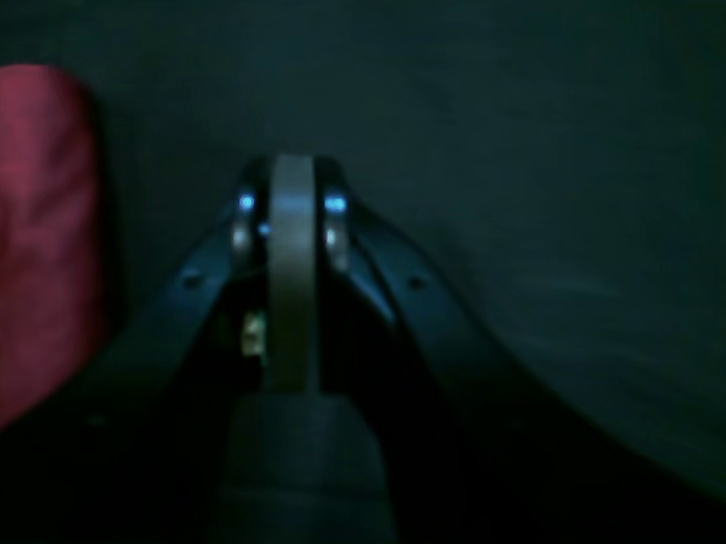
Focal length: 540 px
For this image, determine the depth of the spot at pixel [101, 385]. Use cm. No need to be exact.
Its depth is about 6cm.
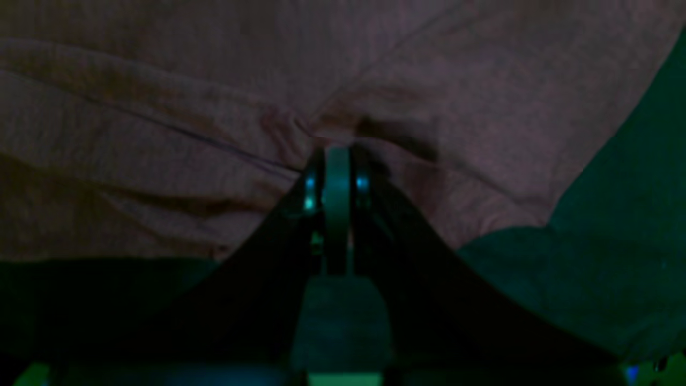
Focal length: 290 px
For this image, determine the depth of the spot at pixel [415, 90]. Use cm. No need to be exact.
Its depth is about 14cm.
